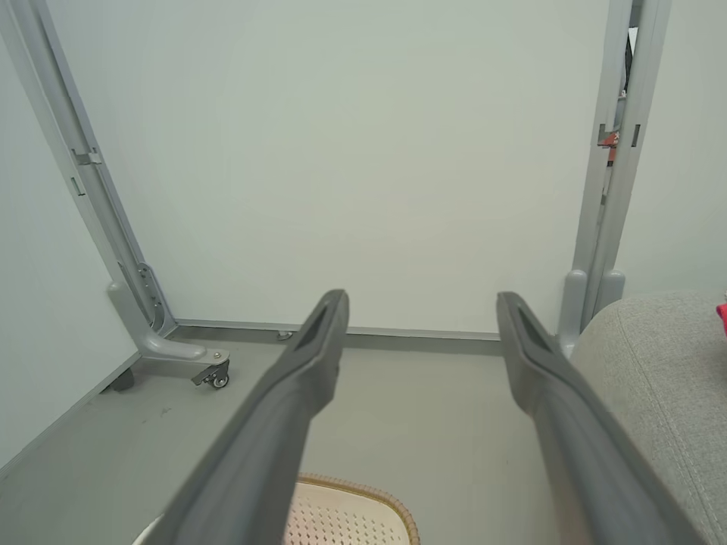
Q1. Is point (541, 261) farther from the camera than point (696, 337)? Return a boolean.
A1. True

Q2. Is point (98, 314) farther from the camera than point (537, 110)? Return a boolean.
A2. True

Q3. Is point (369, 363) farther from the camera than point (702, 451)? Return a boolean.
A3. True

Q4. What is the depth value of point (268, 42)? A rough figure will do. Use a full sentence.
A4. Point (268, 42) is at a depth of 63 cm.

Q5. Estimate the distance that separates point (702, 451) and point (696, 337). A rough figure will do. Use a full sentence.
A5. distance from point (702, 451) to point (696, 337) is roughly 13 cm

